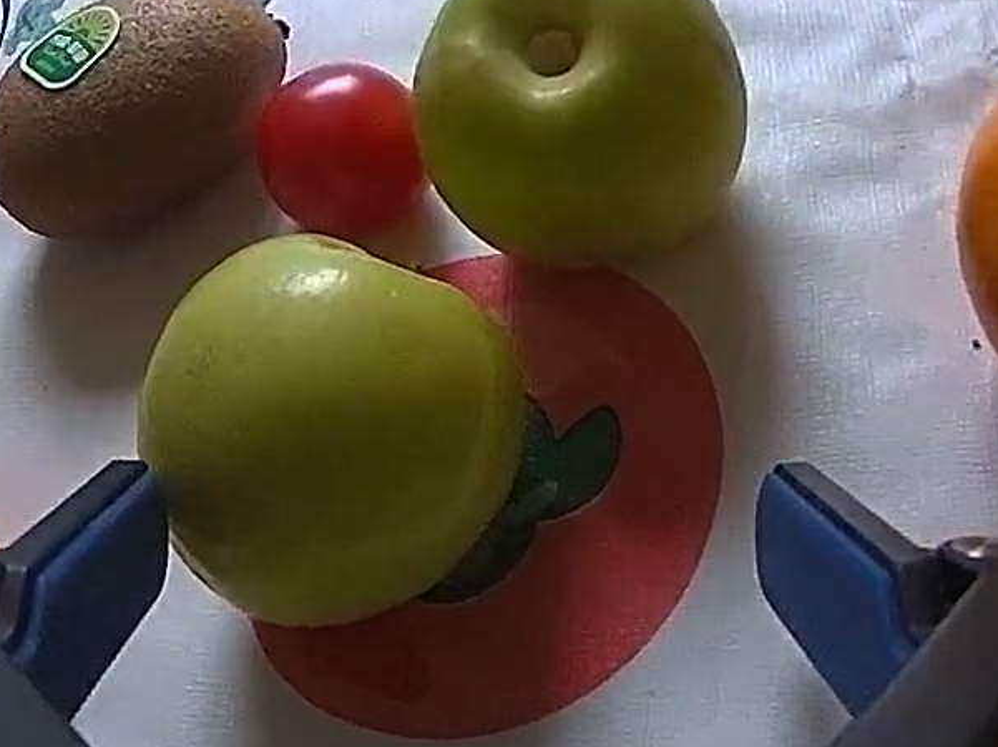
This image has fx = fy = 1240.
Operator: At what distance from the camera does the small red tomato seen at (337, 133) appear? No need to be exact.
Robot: It's 8 inches away.
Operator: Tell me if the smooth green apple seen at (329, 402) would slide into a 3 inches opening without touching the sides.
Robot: yes
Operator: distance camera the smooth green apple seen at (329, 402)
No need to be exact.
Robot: 5 inches.
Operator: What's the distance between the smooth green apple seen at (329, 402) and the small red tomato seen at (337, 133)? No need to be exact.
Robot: Close to 3 inches.
